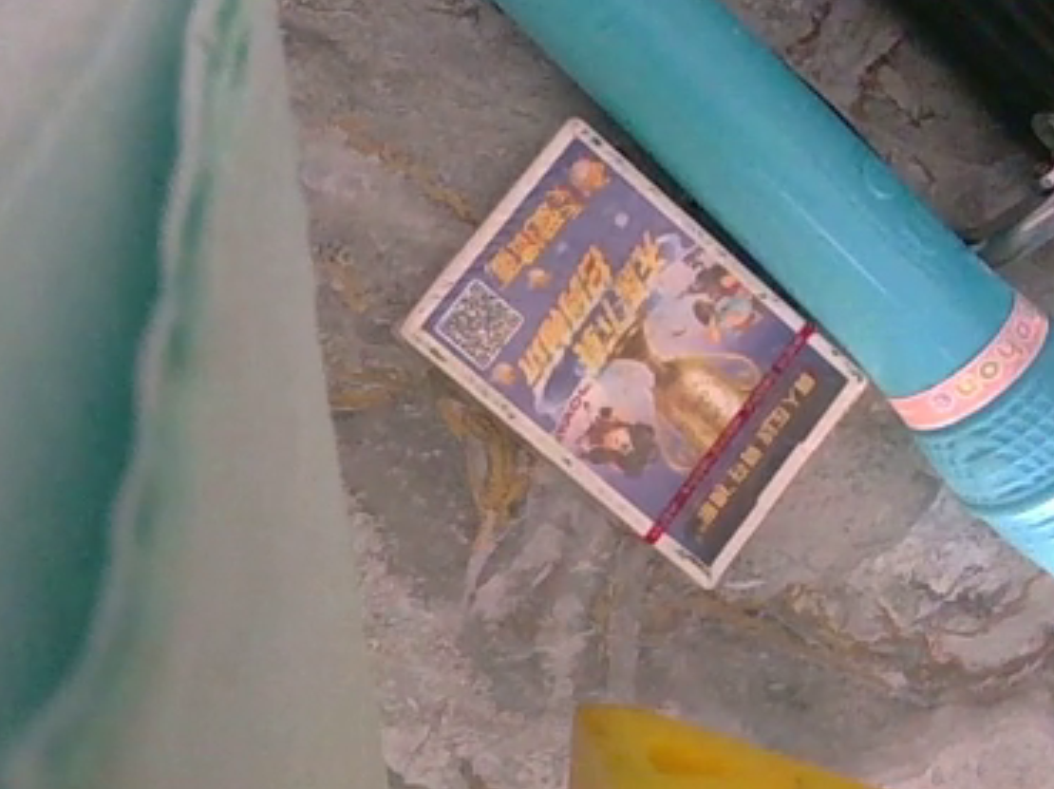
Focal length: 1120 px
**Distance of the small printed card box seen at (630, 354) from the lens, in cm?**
23.6 centimetres

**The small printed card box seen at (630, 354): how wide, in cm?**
6.1 centimetres

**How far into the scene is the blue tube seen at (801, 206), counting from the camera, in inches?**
9.0 inches

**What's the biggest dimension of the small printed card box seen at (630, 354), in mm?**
87 millimetres

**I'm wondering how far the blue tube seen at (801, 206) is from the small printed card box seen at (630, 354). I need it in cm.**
4.6 centimetres

